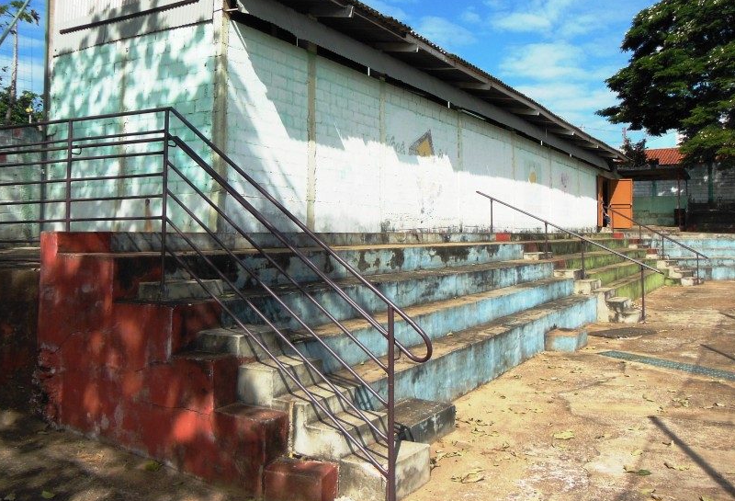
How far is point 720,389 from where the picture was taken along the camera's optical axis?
6.02 m

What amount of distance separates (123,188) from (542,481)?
19.7ft

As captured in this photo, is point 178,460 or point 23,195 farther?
point 23,195

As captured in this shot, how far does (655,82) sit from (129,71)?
80.9 feet

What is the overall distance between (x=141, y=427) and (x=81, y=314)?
0.93 meters

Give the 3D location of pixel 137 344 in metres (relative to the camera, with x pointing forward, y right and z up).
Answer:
(4.00, -1.51, -0.61)

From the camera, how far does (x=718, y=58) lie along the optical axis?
2279cm

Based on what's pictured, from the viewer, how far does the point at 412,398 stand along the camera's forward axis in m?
4.76

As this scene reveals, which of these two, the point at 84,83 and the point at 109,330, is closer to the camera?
the point at 109,330

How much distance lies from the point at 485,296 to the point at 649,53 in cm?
2477

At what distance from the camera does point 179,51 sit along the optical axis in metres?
6.98

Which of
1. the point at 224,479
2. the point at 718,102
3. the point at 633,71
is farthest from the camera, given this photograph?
the point at 633,71

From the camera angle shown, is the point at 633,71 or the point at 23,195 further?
the point at 633,71

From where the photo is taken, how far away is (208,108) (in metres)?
6.63

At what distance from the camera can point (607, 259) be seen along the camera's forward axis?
14935mm

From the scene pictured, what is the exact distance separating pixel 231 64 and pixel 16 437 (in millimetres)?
4263

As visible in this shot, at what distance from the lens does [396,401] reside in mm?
4592

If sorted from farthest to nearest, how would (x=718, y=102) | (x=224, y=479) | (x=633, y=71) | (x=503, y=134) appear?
(x=633, y=71)
(x=718, y=102)
(x=503, y=134)
(x=224, y=479)

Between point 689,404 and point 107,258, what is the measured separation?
5113 mm

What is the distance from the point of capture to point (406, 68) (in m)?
9.89

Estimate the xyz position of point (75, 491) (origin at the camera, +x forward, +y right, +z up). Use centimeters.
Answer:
(369, -175, -144)

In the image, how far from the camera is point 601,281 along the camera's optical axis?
39.7 feet

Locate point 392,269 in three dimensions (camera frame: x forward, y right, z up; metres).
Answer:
(7.31, 0.31, -0.23)
